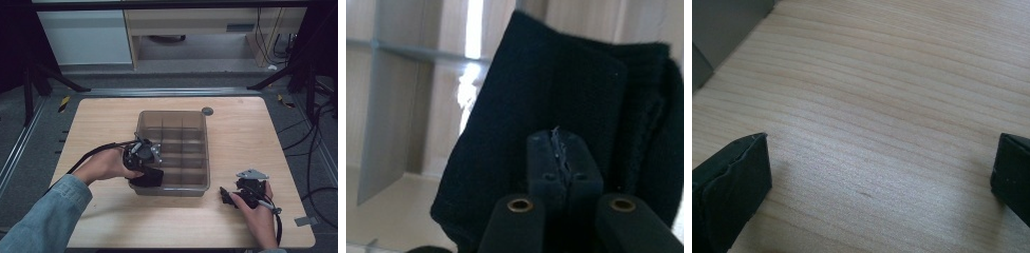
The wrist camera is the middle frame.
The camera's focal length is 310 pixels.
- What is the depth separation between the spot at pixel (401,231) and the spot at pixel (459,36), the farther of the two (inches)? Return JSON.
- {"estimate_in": 2.3}
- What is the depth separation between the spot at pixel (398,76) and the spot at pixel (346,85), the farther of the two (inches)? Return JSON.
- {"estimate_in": 1.1}
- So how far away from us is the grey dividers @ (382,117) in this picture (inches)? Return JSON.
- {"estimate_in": 5.8}
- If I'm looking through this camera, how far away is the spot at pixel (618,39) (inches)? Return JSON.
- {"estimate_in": 6.9}
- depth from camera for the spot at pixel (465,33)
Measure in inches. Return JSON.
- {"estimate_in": 7.1}
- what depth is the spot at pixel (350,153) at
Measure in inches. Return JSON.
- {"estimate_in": 7.5}
